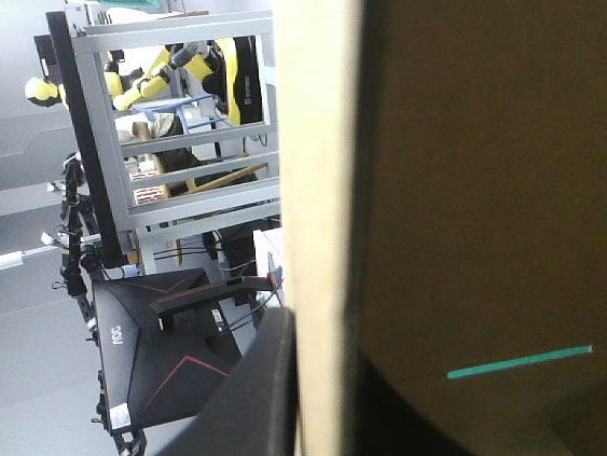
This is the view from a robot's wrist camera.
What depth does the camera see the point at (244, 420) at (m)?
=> 0.08 metres
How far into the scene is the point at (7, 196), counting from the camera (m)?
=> 4.03 metres
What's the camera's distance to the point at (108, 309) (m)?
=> 2.12 metres
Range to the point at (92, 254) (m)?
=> 2.52 metres
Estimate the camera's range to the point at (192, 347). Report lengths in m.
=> 1.86 metres
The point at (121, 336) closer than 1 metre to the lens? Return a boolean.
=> False
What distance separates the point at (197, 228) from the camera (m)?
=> 2.94 metres
